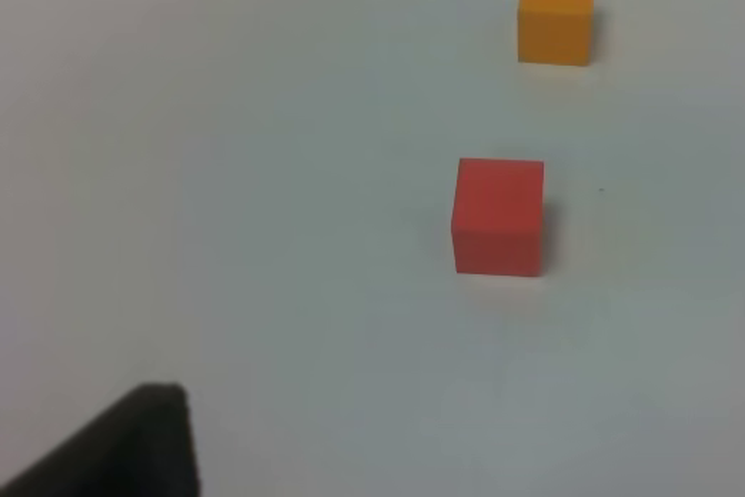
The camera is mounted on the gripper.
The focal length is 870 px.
I need the width of the red cube located at <498, 216>. In millimeters, please. 40 millimetres
Say the depth of the orange cube located at <557, 12>. In millimeters, please. 467 millimetres
Roughly how far is the orange cube located at <557, 12> from the red cube located at <498, 216> in the actual scene? In millimeters, please. 139 millimetres
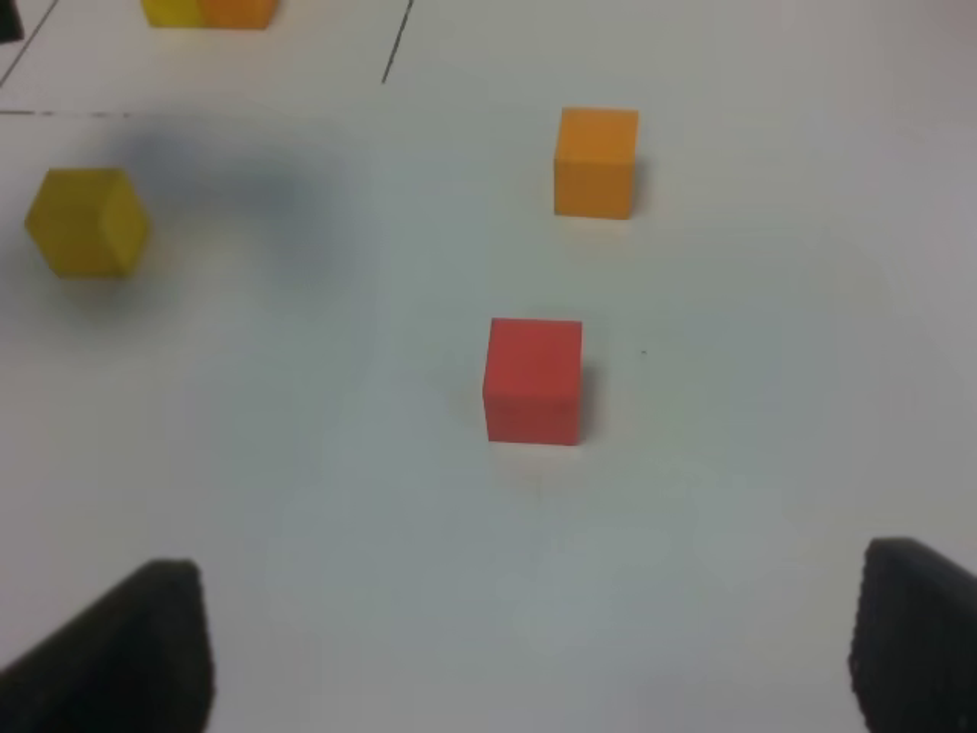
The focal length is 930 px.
I need the width of the orange cube located at <596, 161>. In millimeters, please. 40 millimetres
Say the depth of the orange cube located at <596, 161>. In millimeters, please. 467 millimetres
Roughly how far is the red cube located at <533, 384> from the orange cube located at <596, 161> in the actual scene? In millimeters, please. 141 millimetres
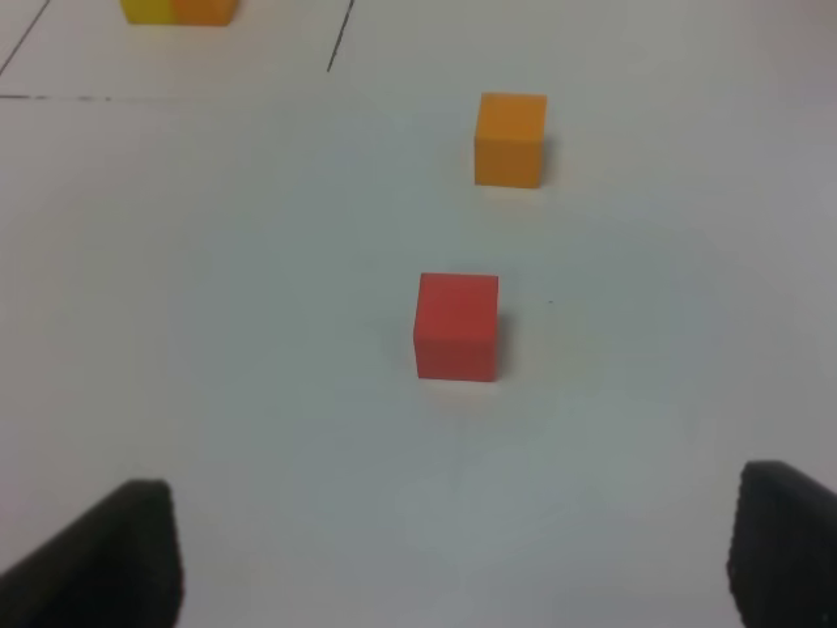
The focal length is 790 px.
Say the depth of the orange cube located at <510, 139>. In millimeters, please. 467 millimetres
Roughly how far is the orange cube located at <510, 139> from the red cube located at <457, 326> in the actual scene? In millimeters, please. 139 millimetres
